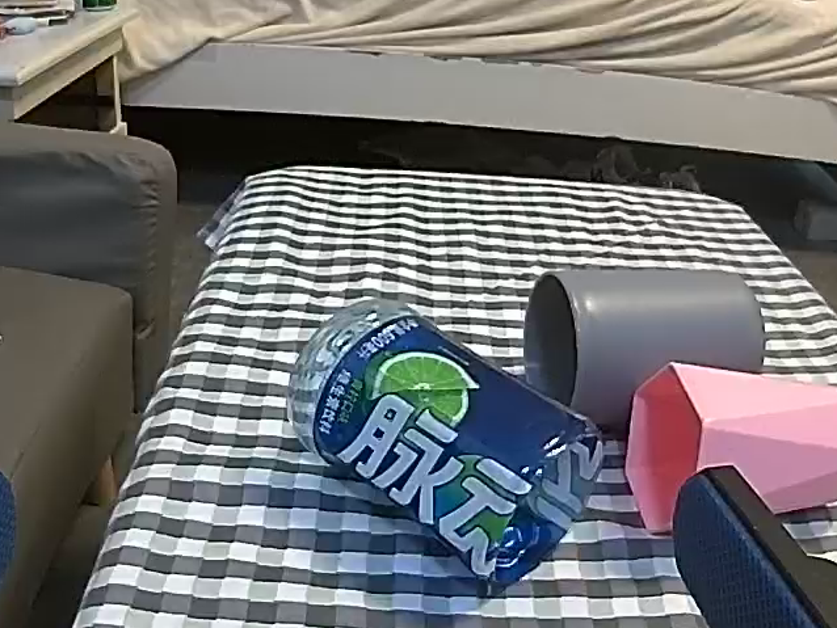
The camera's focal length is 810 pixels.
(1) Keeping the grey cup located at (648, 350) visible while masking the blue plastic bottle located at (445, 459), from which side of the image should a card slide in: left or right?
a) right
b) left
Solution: b)
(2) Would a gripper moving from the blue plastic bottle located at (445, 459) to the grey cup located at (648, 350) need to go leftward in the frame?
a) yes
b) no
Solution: b)
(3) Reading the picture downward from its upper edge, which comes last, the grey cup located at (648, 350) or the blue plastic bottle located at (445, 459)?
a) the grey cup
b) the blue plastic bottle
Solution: b)
